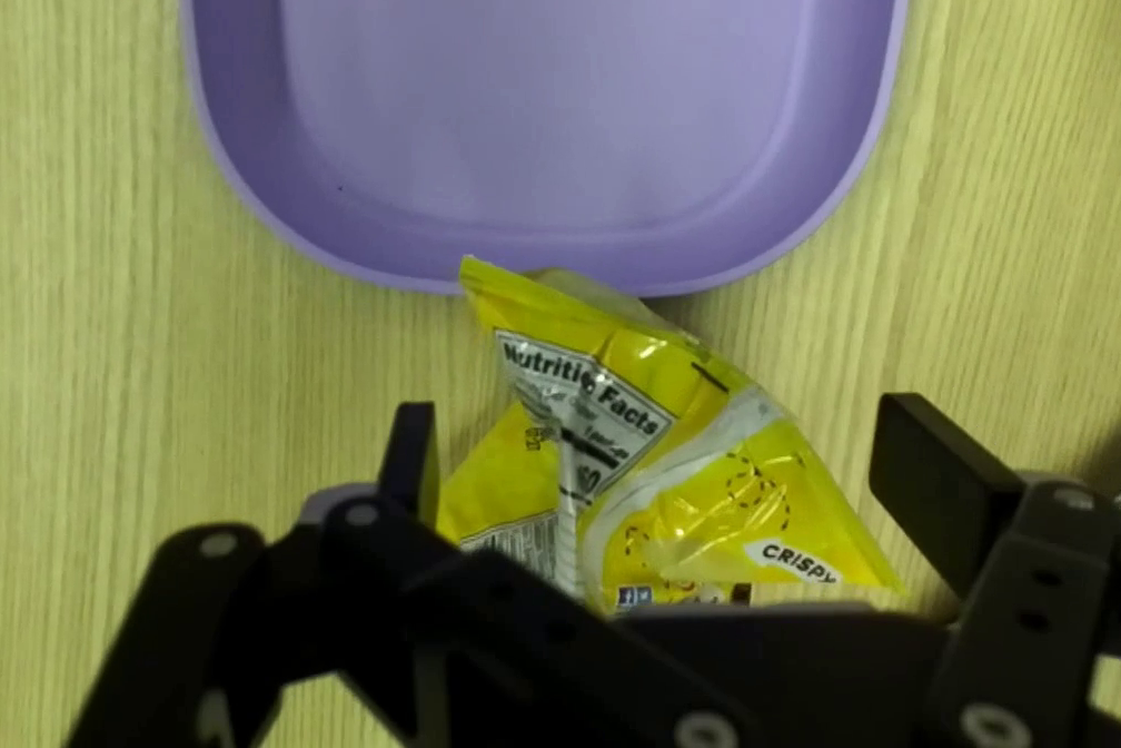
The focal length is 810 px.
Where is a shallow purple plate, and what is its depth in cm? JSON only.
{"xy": [592, 109], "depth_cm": 23.7}
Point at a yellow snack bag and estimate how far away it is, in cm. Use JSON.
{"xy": [642, 482], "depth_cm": 18.7}
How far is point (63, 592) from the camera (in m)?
0.262
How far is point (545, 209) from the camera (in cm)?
24.2
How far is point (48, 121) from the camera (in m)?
0.238
